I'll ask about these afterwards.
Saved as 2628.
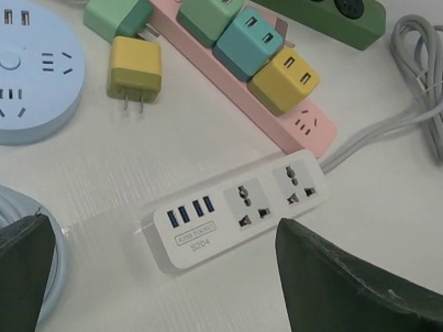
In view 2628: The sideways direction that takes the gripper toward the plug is right.
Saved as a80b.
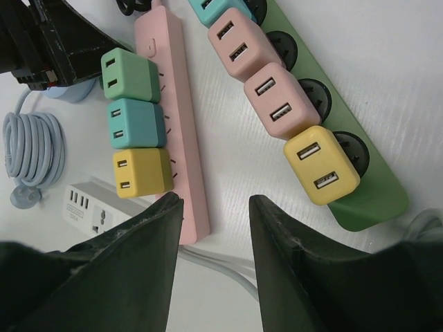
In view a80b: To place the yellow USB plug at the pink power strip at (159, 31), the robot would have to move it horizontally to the left in the image.
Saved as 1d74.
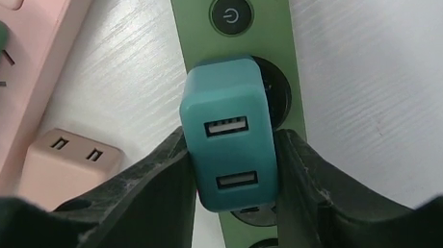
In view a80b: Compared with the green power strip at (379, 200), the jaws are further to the left in the image.
